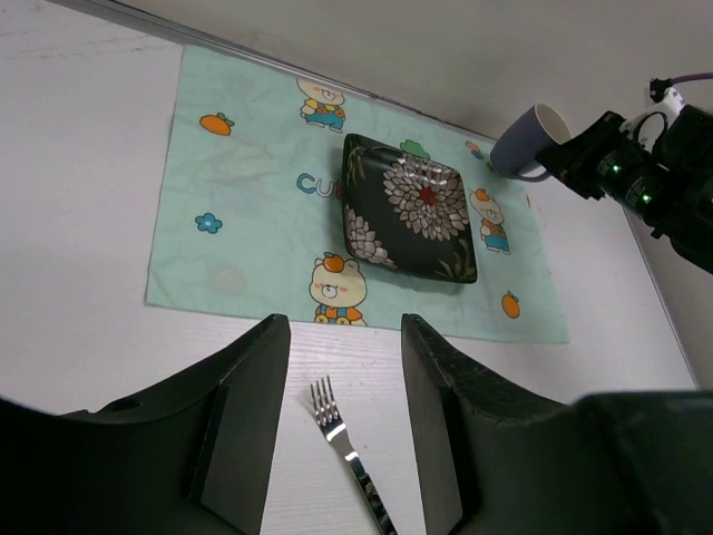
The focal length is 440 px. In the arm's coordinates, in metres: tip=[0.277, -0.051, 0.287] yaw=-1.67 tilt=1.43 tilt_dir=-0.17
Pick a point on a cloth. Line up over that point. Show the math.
Cloth: at (248, 240)
Spot straight below the gripper: (211, 442)
Gap right in the picture ≈ 0.007 m
Gap up in the picture ≈ 0.203 m
Picture right, in the arm's axes = (cos(yaw), sin(yaw)) = (cos(-1.67), sin(-1.67)) = (-0.099, -0.995)
Picture up, in the arm's axes = (-sin(yaw), cos(yaw)) = (0.995, -0.099)
Move = gap right × picture right + gap up × picture up = 0.007 × (-0.099, -0.995) + 0.203 × (0.995, -0.099) = (0.201, -0.027) m
Goal = tip + move = (0.277, -0.051) + (0.201, -0.027) = (0.478, -0.078) m
Distance to move = √(0.201² + (-0.027)²) = 0.203 m
Lined up before the move (within 0.02 m)? 0.203 ≥ 0.02, so no
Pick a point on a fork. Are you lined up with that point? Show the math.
Fork: at (330, 422)
Spot straight below the gripper: (211, 442)
Gap right in the picture ≈ 0.108 m
Gap up in the picture ≈ 0.024 m
Picture right, in the arm's axes = (cos(yaw), sin(yaw)) = (cos(-1.67), sin(-1.67)) = (-0.099, -0.995)
Picture up, in the arm's axes = (-sin(yaw), cos(yaw)) = (0.995, -0.099)
Move = gap right × picture right + gap up × picture up = 0.108 × (-0.099, -0.995) + 0.024 × (0.995, -0.099) = (0.013, -0.110) m
Goal = tip + move = (0.277, -0.051) + (0.013, -0.110) = (0.290, -0.161) m
Distance to move = √(0.013² + (-0.110)²) = 0.111 m
Lined up (within 0.02 m)? 0.111 ≥ 0.02, so no
